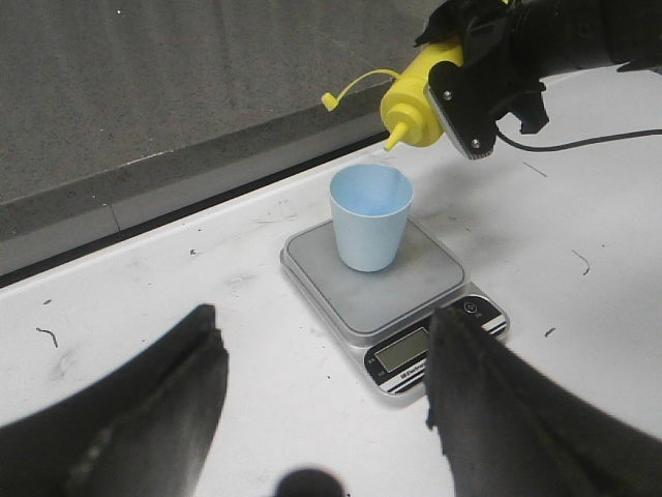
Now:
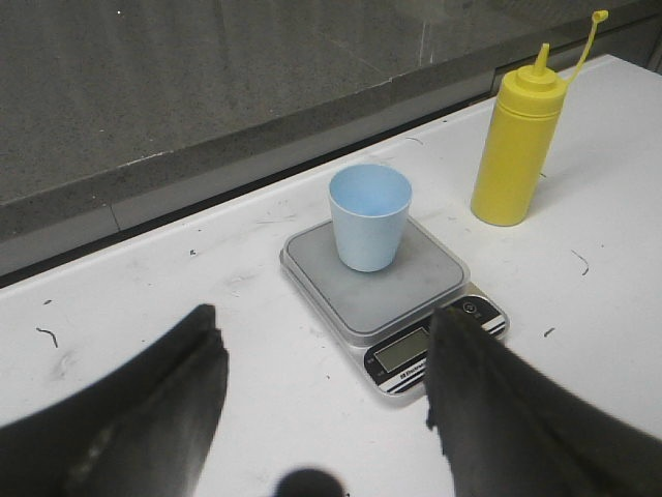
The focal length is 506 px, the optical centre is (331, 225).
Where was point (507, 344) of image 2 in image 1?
[508, 344]
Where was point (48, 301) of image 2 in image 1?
[48, 301]
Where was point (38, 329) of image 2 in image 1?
[38, 329]
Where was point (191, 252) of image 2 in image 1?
[192, 251]
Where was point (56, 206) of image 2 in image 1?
[56, 206]
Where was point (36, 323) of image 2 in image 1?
[36, 323]
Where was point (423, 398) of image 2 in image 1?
[423, 398]
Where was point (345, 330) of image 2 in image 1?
[346, 330]
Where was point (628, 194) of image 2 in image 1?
[628, 194]
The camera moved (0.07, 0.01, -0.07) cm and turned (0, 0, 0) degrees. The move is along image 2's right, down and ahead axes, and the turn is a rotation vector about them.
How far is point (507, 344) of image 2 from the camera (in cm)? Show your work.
In image 1: (508, 344)
Lens distortion: small
Corrected for the turn = (508, 344) rotated by (0, 0, 0) degrees = (508, 344)
Shift in x = 508 - 507 = 1 px, too small to triangulate
Depth by eye ≈ 46.8 cm
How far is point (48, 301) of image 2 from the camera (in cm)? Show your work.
In image 1: (48, 301)
Lens distortion: small
Corrected for the turn = (48, 301) rotated by (0, 0, 0) degrees = (48, 301)
Shift in x = 48 - 48 = 0 px, too small to triangulate
Depth by eye ≈ 50.9 cm
